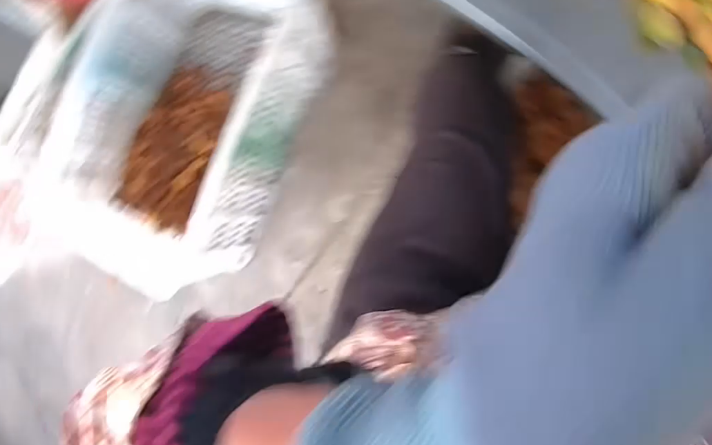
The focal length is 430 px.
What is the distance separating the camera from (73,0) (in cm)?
54.4

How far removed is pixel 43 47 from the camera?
0.557 metres

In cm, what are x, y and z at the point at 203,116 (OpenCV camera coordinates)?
(-29.8, -21.3, 78.9)

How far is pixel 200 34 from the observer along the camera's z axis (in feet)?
2.760

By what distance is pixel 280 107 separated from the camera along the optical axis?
2.117ft

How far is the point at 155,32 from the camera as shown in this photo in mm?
696

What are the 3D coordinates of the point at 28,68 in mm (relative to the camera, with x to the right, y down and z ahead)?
(-579, -296, 564)

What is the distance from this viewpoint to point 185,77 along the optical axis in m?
0.803

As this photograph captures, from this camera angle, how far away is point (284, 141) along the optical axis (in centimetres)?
66.7

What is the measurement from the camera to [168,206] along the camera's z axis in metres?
0.794

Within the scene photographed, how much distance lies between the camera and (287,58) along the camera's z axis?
593 millimetres
